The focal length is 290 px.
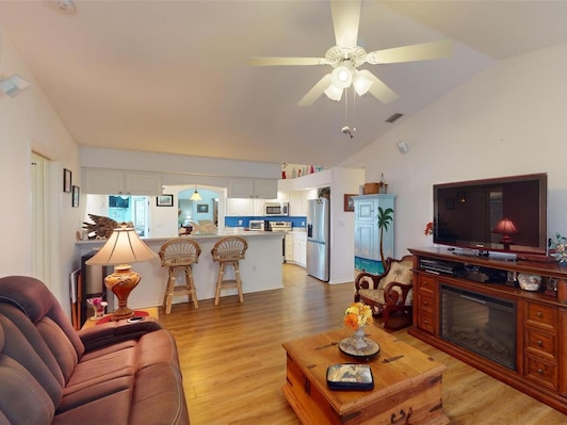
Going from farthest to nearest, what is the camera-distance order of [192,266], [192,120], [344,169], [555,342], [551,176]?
[344,169] → [192,266] → [192,120] → [551,176] → [555,342]

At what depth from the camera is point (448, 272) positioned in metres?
2.87

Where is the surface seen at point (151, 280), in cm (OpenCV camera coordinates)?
(-194, 100, 421)

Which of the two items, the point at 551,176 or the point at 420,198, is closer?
the point at 551,176

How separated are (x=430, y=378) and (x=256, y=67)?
2.92 metres

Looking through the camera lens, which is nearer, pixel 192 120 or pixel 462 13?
pixel 462 13

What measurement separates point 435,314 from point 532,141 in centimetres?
195

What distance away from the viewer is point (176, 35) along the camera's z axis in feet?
7.62

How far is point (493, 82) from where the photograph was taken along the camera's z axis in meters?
3.01

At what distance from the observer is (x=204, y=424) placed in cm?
190

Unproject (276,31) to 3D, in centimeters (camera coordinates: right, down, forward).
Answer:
(-6, -151, 238)

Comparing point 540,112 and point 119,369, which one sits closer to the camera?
point 119,369

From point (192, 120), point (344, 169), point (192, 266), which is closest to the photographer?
point (192, 120)

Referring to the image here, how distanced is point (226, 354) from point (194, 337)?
1.86 feet

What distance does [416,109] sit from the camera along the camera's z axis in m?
3.77

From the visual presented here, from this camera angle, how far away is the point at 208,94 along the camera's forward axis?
3.12 metres

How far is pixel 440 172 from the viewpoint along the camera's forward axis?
3599 millimetres

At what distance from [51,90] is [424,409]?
412 centimetres

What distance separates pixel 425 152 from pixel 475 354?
7.88ft

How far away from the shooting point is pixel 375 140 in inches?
180

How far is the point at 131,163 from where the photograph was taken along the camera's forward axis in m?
4.39

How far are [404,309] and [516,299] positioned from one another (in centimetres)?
131

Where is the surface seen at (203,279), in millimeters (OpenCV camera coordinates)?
(-1281, 1064, 4536)
